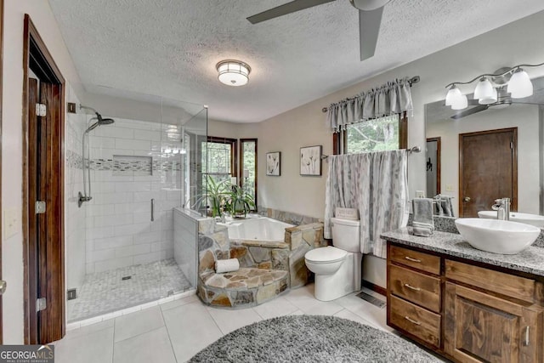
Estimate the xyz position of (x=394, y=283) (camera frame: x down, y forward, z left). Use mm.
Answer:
(862, 1939, -1038)

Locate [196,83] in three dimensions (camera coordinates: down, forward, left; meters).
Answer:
(-1.22, 2.87, 0.94)

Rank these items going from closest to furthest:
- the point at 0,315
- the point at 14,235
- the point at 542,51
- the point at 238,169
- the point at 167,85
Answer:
1. the point at 0,315
2. the point at 14,235
3. the point at 542,51
4. the point at 167,85
5. the point at 238,169

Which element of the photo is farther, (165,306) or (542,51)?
(165,306)

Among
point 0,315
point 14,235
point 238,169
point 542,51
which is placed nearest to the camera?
point 0,315

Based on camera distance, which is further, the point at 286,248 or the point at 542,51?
the point at 286,248

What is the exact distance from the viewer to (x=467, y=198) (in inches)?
79.5

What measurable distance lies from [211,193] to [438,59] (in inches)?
116

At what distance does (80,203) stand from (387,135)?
11.6 feet

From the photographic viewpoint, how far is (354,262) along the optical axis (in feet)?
8.90

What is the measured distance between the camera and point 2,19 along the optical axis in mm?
893

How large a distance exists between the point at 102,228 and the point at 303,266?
2764 millimetres

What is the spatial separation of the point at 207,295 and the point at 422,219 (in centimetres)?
220

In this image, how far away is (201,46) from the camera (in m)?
2.05

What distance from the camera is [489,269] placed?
1445 millimetres

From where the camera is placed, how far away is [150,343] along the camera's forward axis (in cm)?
185

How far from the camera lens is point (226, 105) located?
3727 mm

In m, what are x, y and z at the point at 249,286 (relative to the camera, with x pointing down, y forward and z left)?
(1.09, 2.37, 0.23)

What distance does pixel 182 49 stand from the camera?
211cm

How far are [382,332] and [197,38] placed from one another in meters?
2.94

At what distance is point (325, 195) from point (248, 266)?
4.51ft

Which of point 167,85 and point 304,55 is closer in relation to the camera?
point 304,55

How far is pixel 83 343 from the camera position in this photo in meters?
1.85
